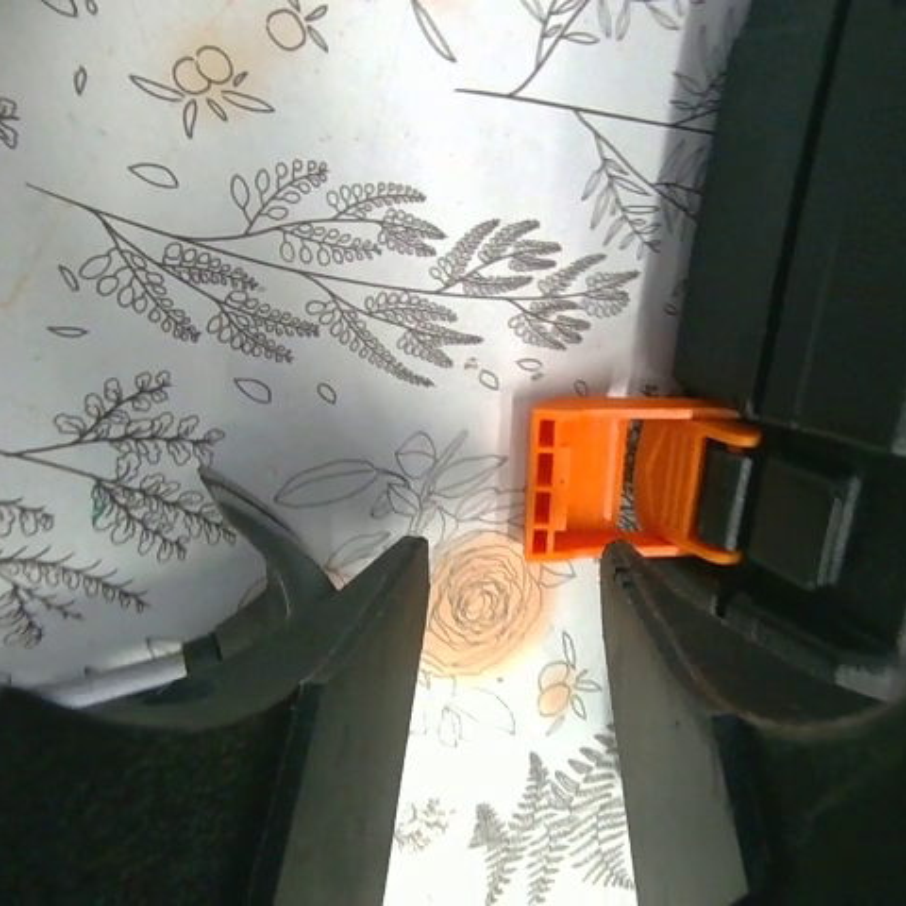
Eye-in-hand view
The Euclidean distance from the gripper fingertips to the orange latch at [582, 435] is 33 mm.
